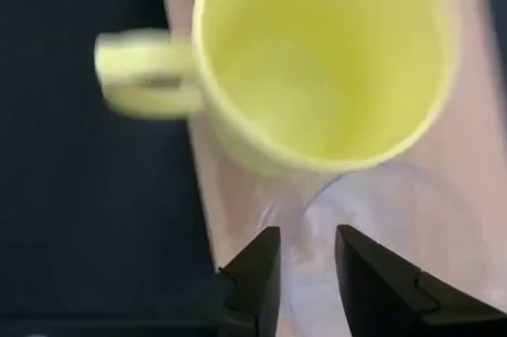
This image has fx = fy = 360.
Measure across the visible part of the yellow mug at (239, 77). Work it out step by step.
Physical span ≈ 11.4 cm
Endpoints: (98, 77), (453, 77)
Span in the image = 453 - 98 = 355 px
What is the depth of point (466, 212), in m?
0.219
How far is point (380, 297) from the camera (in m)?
0.071
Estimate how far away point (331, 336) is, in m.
0.205
